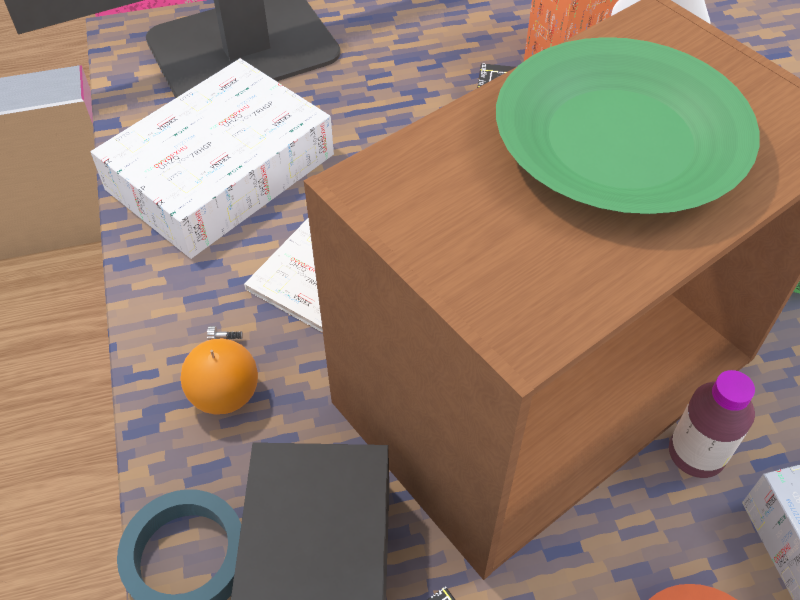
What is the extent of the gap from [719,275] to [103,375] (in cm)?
140.8

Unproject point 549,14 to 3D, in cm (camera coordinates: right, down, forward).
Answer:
(17.6, -33.6, 103.1)

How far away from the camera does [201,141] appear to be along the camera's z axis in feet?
3.115

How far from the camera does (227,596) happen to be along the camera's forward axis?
70.8cm

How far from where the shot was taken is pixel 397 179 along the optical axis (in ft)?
1.934

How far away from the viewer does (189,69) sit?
110.0 centimetres

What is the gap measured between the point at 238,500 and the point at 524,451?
255 millimetres

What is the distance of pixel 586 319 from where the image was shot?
0.520m

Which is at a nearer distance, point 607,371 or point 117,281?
point 607,371

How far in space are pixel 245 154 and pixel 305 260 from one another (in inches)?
5.31

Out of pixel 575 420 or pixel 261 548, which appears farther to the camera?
pixel 575 420

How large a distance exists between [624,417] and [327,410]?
273mm

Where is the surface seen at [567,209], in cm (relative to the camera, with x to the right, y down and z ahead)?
(10.9, -5.9, 57.3)

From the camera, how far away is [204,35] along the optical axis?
114.2 centimetres

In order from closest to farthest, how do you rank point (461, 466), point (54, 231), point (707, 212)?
1. point (707, 212)
2. point (461, 466)
3. point (54, 231)

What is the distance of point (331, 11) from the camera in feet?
3.902

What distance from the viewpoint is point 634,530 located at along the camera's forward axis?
2.447ft
